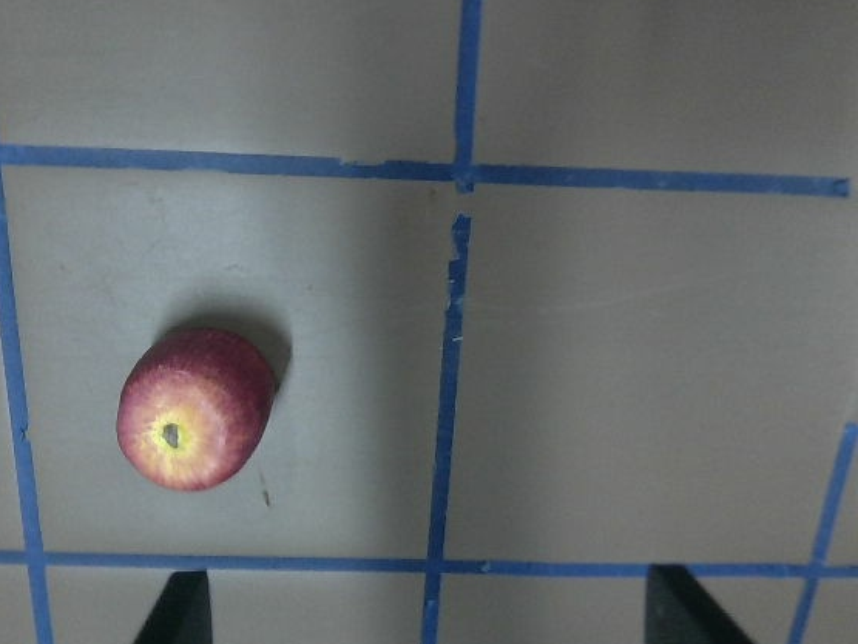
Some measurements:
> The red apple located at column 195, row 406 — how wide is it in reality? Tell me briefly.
It's about 6.8 cm across.
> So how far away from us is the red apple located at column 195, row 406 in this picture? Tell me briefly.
Depth: 33.5 cm.
